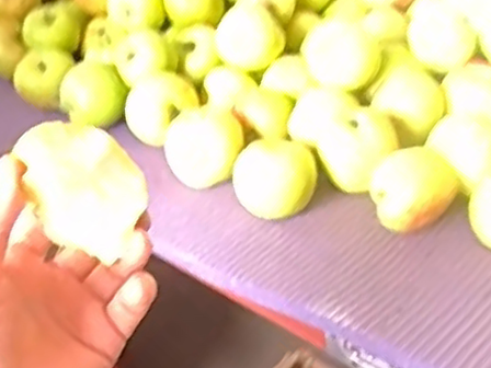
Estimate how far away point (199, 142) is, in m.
0.632
